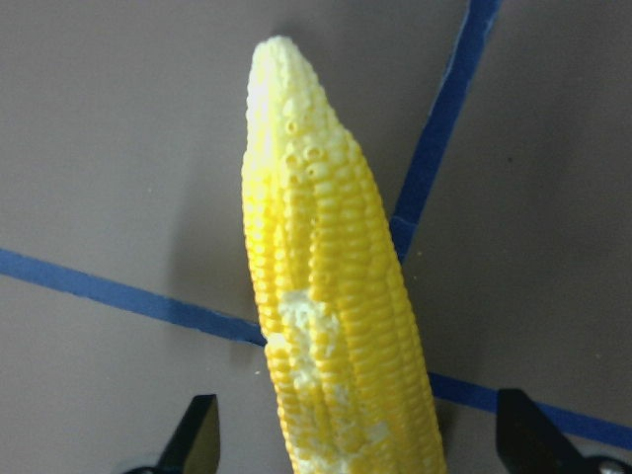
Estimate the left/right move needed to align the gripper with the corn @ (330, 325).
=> Left 0.9 cm.
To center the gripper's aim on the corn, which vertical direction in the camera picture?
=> Up.
